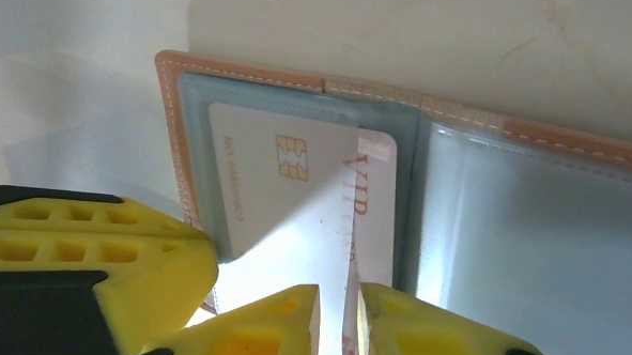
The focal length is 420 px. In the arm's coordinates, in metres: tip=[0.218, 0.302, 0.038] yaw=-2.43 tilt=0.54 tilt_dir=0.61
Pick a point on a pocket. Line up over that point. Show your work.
Pocket: at (283, 197)
Going straight down, the gripper lands at: (369, 269)
Error right in the image ≈ -0.026 m
Error up in the image ≈ 0.013 m
Image right, in the arm's axes = (cos(yaw), sin(yaw)) = (cos(-2.43), sin(-2.43)) = (-0.757, -0.653)
Image up, in the arm's axes = (-sin(yaw), cos(yaw)) = (0.653, -0.757)
Move = error right × image right + error up × image up = -0.026 × (-0.757, -0.653) + 0.013 × (0.653, -0.757) = (0.028, 0.007) m
New position = tip + move = (0.218, 0.302) + (0.028, 0.007) = (0.246, 0.309) m
Distance to move = √(0.028² + 0.007²) = 0.029 m
Lined up to begin with (within 0.02 m)? 0.029 ≥ 0.02, so no
